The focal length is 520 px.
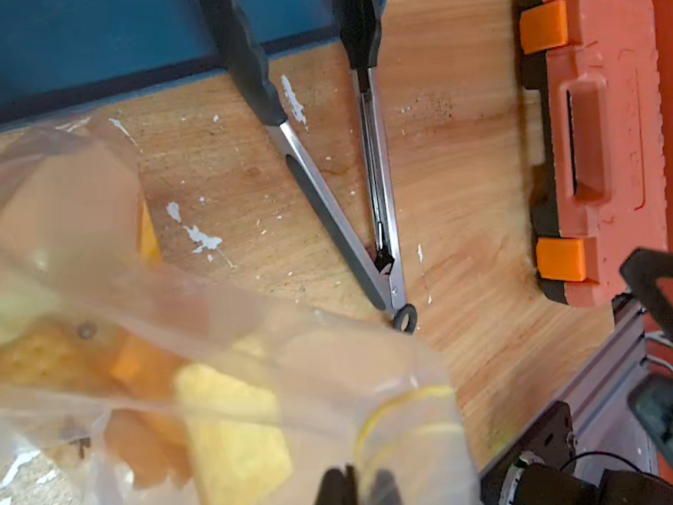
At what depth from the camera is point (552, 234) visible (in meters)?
0.439

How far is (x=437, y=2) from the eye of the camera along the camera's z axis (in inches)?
14.43

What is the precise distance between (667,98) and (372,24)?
1.382 ft

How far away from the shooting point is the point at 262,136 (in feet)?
0.922

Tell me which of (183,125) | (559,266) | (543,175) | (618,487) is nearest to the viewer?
(183,125)

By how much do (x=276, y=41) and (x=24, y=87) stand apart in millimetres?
125

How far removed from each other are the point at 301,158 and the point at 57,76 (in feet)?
0.372

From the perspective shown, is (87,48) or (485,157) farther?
(485,157)

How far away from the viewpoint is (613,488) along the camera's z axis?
0.384 metres

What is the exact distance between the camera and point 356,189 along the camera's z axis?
327mm

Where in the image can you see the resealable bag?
(16, 317)

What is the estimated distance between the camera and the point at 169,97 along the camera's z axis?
9.76 inches

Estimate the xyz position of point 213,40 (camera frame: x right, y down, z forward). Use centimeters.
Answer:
(-5.9, -9.7, 24.7)

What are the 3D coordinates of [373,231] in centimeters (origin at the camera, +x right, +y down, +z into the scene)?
(2.5, -1.4, 33.6)

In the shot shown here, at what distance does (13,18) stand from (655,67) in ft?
1.809

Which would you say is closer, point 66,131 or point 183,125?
point 66,131

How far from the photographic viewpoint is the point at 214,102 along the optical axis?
262 millimetres

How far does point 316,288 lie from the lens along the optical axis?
31.2cm
